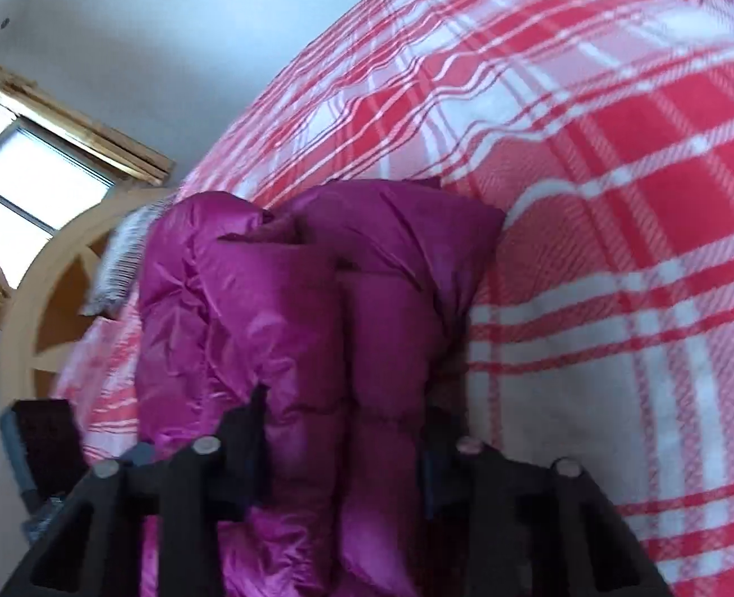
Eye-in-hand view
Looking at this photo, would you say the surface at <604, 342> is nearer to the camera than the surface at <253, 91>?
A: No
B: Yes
B
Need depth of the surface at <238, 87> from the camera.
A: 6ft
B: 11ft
A
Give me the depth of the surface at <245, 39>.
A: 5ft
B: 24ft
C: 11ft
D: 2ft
A
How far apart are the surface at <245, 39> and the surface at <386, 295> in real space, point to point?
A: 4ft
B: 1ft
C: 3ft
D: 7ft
D
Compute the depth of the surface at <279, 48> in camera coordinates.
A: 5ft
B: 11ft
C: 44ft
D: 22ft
A
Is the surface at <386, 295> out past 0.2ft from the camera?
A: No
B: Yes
B
